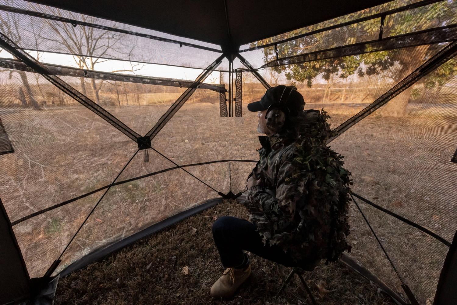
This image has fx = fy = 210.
What is the distance between the tan work boot at (229, 282) and the black baseball cap at (275, 97), measured point to point? (Unit: centimeters) Tell me briefly.
approx 100.1 centimeters

What is the distance between the ear protection headset at (278, 110) and the spot at (429, 182), measured point to point? (Unit: centimeters) Tell me briefly.
approx 84.1 centimeters

What is the distance between the spot at (433, 74) and the spot at (333, 49), measured point to point? (Unit: centimeters) Tell me briefly.
approx 47.4 centimeters

What's the z-distance of the ear protection headset at (278, 110) from the camera? (Unit: centimeters) Tell me briefly.
Roughly 91.9 centimeters.

Would you say the black baseball cap at (275, 97) is behind the tan work boot at (229, 282), depth-wise, from the camera's view?
no

Which one is more distant from the lens: the spot at (433, 74) or the spot at (333, 49)? Tell me briefly.
The spot at (333, 49).

Checking: how far is the spot at (429, 182) from my camera right now? (Unit: centimeters) Tell me briefly.
The camera is 104.1 centimeters from the spot at (429, 182).

Has the spot at (41, 38) got more than 48 centimeters of space between it and the camera?
yes

